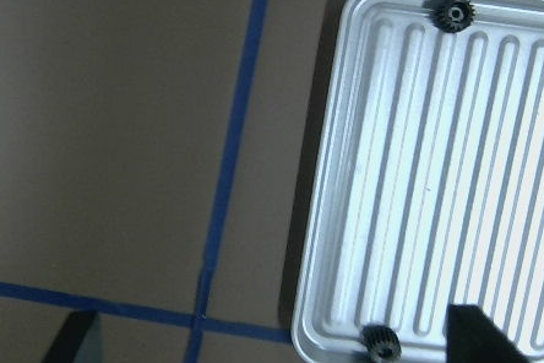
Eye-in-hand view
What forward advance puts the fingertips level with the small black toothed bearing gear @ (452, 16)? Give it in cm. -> 20.0 centimeters.
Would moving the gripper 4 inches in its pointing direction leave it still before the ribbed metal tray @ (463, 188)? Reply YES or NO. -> YES.
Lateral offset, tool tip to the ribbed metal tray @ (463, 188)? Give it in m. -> Right 0.141 meters.
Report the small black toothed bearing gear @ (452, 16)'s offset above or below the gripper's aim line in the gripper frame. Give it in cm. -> Up 9.6 centimeters.
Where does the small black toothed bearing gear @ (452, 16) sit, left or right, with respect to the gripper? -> Right.
